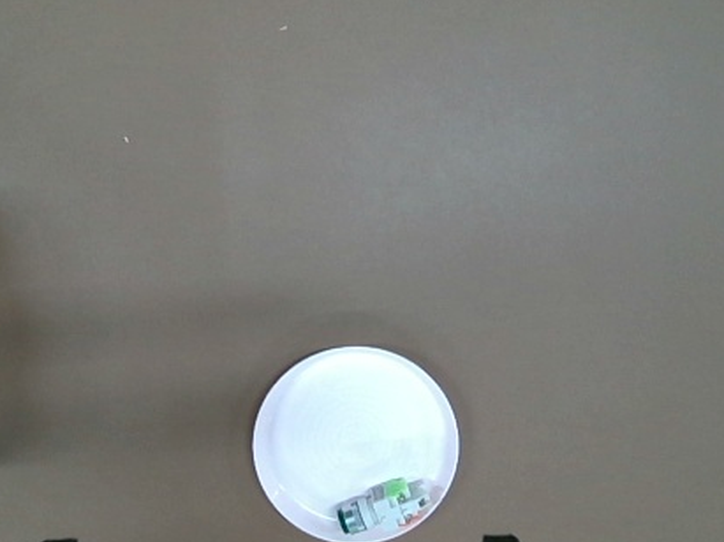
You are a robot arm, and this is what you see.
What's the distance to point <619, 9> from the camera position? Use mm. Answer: 599
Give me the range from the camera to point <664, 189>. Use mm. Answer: 613
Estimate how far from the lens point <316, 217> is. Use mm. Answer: 603
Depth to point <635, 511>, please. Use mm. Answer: 635
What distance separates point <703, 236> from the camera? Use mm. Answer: 617
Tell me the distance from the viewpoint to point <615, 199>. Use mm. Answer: 612
